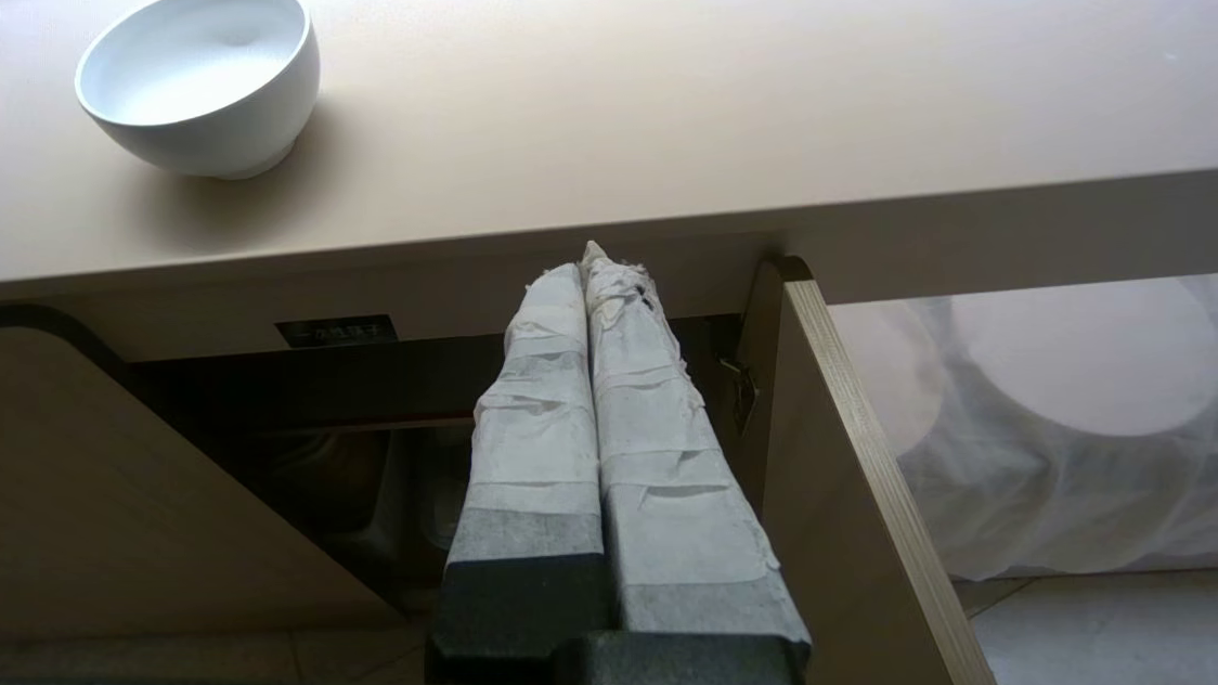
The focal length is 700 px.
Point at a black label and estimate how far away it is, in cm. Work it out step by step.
Pixel: (338, 332)
Edges: (282, 336), (394, 327)
Size in the image = √((394 − 282)² + (336 − 327)²) = 112 px
Physical size ≈ 6.9 cm
Depth = focal length × physical size / size in the image = 700 × 6.9 / 112 = 43.1 cm
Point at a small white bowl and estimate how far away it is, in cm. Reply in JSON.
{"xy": [201, 79], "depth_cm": 38.8}
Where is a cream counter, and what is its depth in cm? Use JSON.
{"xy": [699, 69], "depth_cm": 38.3}
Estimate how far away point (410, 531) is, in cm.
100.1
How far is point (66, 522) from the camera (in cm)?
66.3
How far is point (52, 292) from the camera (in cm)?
35.2
